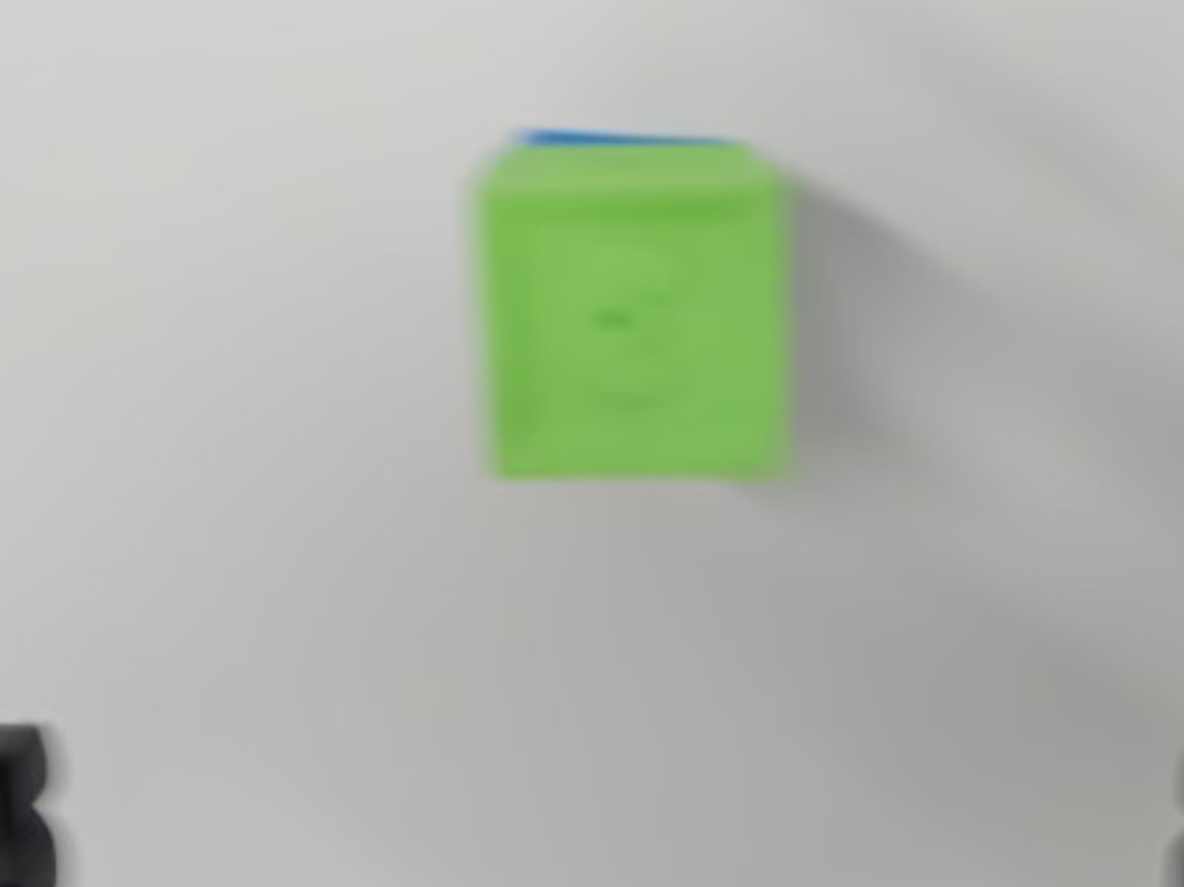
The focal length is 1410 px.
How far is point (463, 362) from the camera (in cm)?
35.5
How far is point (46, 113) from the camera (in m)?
0.338
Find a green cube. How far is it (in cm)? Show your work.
Pixel: (633, 253)
Edge pixels: (488, 306), (785, 306)
Apparent size = 785 - 488 = 297 px
True size ≈ 5.2 cm
Depth = focal length * true size / apparent size = 1410 * 5.2 / 297 = 24.7 cm
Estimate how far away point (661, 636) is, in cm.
37.6
